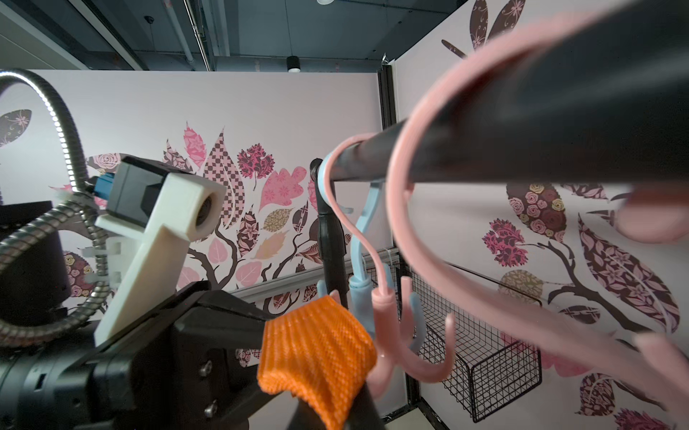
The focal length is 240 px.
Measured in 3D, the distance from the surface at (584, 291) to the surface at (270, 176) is 62 cm.
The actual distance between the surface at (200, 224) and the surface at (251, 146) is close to 49 cm.
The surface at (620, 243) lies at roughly 31 cm from the camera.
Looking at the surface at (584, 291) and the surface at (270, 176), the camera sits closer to the surface at (584, 291).
